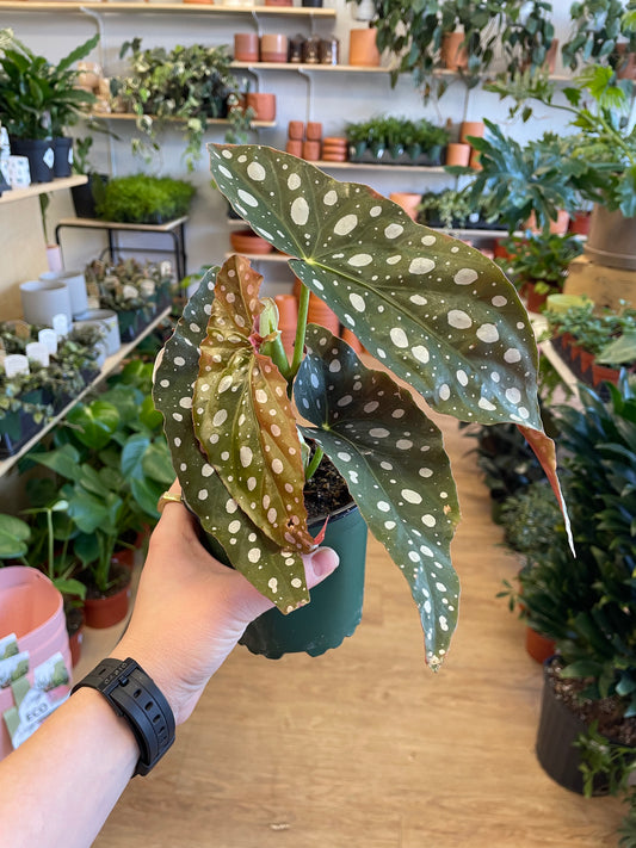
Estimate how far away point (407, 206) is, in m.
4.100
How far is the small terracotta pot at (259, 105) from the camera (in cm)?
397.7
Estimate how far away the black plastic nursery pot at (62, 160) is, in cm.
210.5
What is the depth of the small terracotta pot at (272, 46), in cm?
385.0
